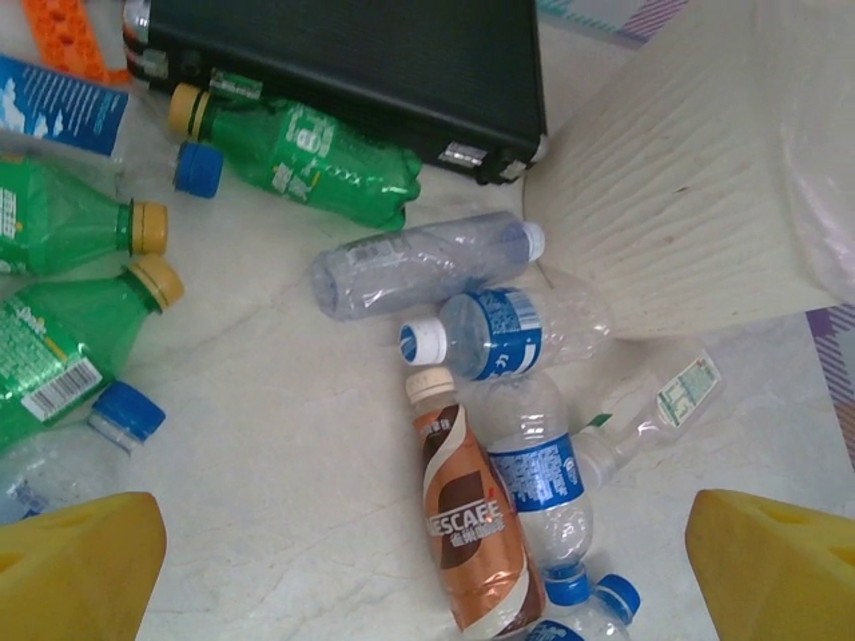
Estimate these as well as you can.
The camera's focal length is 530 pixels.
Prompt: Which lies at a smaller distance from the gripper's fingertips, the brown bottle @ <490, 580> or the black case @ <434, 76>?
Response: the brown bottle

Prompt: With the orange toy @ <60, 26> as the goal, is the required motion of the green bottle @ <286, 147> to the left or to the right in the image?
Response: left

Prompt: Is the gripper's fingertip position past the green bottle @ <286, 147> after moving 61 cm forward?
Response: yes

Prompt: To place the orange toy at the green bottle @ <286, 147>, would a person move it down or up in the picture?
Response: down

